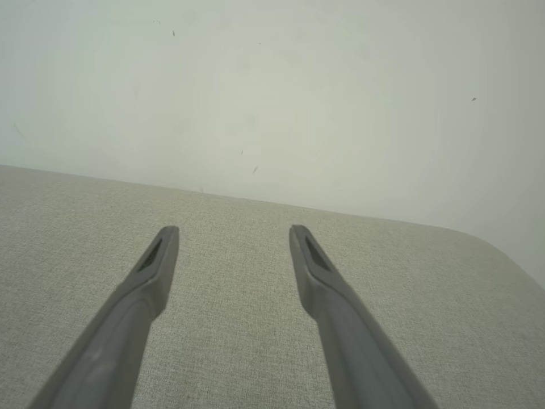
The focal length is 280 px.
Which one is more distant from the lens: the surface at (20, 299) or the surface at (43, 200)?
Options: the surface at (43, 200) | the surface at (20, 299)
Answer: the surface at (43, 200)
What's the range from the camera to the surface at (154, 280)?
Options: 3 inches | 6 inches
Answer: 3 inches
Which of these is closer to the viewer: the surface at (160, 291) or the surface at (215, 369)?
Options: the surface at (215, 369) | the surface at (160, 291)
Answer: the surface at (160, 291)
